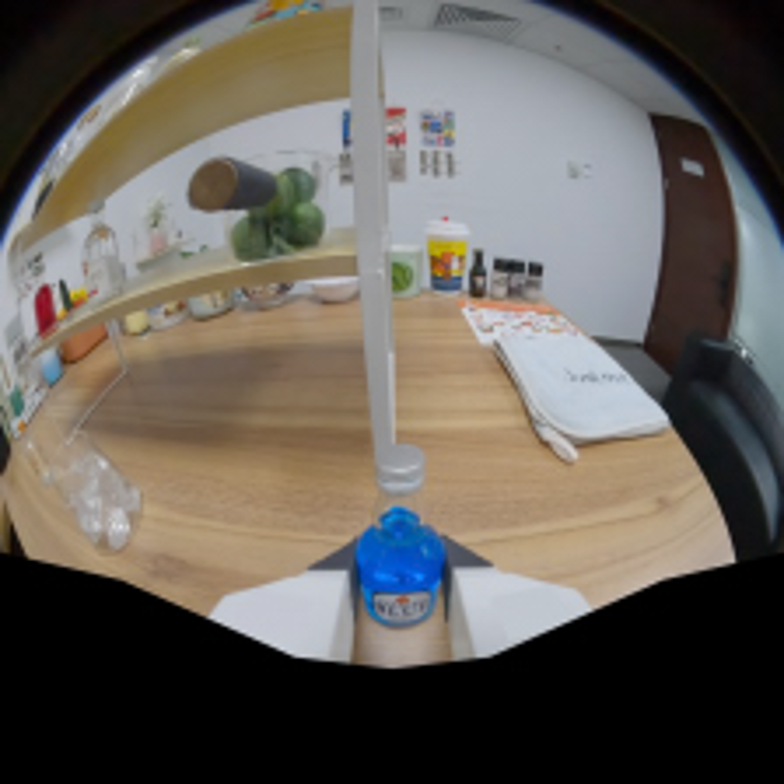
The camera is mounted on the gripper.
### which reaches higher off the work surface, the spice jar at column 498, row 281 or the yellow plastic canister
It's the yellow plastic canister.

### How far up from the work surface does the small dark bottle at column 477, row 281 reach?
I'd say 86 millimetres.

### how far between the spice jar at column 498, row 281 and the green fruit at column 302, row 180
Around 520 millimetres, point to point.

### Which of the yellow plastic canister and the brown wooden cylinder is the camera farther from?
That's the yellow plastic canister.

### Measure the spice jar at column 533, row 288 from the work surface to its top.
It stands 74 millimetres high.

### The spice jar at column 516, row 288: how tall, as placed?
Its top is 70 millimetres up.

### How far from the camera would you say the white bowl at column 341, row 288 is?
Roughly 536 millimetres.

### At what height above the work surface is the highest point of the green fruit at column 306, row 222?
It reaches 185 millimetres.

